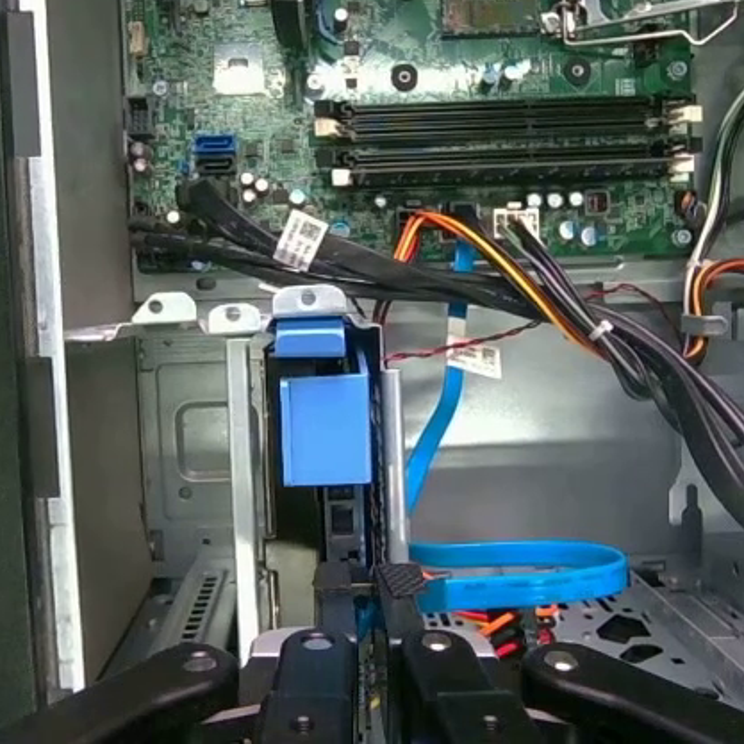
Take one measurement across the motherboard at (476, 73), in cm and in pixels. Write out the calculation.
Physical size: about 24.1 cm
Edges: (127, 73), (691, 73)
Size in the image = 691 - 127 = 564 px
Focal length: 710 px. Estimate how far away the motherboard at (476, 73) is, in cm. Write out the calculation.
Depth = focal length * physical size / size in the image = 710 * 24.1 / 564 = 30.3 cm
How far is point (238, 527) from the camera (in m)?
0.172
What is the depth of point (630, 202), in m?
0.305
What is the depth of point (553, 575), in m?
0.169
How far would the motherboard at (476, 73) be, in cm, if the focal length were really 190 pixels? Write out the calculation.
Depth = focal length * physical size / size in the image = 190 * 24.1 / 564 = 8.1 cm
